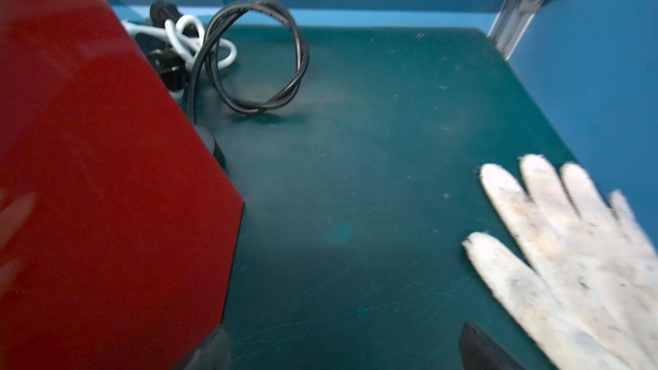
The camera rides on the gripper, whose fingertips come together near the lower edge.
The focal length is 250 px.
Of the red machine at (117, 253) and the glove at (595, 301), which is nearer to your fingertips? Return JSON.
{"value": "red machine"}

